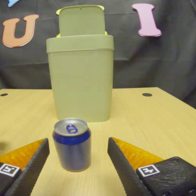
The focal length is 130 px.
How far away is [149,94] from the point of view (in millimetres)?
655

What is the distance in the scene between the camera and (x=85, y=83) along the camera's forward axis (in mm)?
353

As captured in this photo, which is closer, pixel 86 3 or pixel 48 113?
pixel 48 113

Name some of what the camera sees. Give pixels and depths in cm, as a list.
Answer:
- bin (80, 78): 34.5 cm
- blue pop can (72, 144): 16.9 cm

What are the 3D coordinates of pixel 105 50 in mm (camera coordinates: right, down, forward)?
(23, -147, 317)

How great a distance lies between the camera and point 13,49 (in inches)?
27.13

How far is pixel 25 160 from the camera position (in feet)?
0.287

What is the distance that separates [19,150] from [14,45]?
0.928 metres

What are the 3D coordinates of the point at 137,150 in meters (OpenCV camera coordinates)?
(0.044, 0.064, 0.119)

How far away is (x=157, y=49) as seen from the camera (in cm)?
70.0

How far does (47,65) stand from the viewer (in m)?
0.763

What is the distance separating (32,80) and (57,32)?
42.9cm

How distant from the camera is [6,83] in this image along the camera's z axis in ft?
2.567

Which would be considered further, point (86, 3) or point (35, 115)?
point (86, 3)

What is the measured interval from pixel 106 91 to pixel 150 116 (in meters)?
0.201

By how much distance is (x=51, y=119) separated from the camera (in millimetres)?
403

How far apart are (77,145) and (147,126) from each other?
0.876ft
